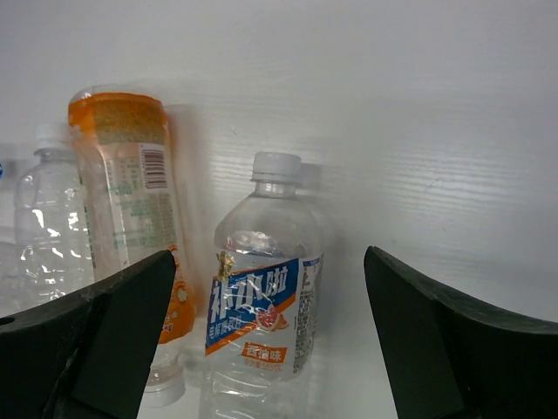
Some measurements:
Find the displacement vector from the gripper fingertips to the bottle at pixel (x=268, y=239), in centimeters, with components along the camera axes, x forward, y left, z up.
(4.2, 0.2, 0.4)

